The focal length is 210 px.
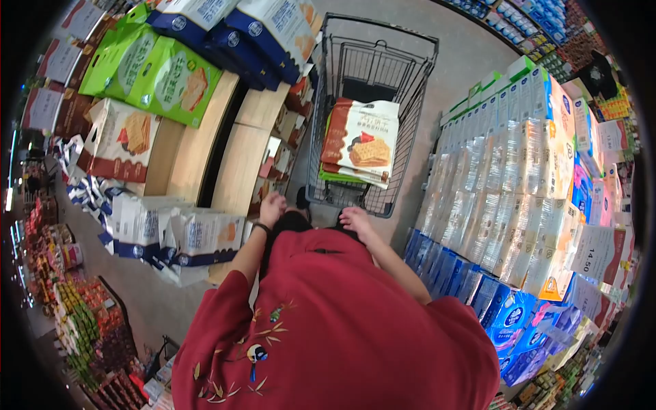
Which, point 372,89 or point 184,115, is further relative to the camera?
point 372,89

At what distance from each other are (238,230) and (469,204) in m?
1.036

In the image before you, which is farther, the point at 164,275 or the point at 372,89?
the point at 372,89

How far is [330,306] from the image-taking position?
0.278 meters

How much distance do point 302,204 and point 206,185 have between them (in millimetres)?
765

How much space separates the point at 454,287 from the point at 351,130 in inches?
30.30

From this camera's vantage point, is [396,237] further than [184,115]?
Yes

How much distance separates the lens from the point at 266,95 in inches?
33.70

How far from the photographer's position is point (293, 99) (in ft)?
3.448

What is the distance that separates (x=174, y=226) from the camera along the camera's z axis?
555 millimetres

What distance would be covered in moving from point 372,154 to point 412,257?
0.822m

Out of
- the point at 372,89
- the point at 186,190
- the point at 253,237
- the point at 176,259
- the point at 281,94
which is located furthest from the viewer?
the point at 372,89

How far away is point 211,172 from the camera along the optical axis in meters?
0.821

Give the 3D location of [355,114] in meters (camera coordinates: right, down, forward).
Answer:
(0.123, -0.370, 0.831)

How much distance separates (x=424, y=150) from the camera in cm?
156.4

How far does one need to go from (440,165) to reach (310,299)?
1.309m

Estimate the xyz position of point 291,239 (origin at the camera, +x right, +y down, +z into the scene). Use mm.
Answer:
(-97, 102, 577)

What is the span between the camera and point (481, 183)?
0.697 metres

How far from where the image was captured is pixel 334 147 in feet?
2.621

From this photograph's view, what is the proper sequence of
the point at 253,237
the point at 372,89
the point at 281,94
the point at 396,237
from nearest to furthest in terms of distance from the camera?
the point at 253,237
the point at 281,94
the point at 372,89
the point at 396,237

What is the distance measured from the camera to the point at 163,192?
74.0 centimetres

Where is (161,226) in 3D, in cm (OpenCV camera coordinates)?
(-56.4, 8.3, 55.8)

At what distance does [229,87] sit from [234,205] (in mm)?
518
